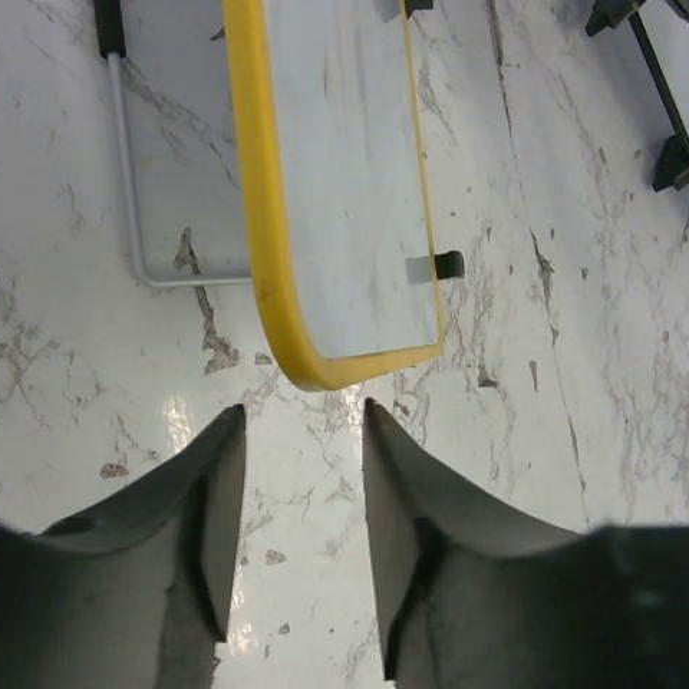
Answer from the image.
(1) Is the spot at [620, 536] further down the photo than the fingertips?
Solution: Yes.
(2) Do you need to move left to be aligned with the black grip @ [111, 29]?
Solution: Yes.
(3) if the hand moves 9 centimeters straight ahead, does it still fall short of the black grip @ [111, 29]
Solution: Yes.
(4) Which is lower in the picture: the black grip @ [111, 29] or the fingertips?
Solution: The fingertips.
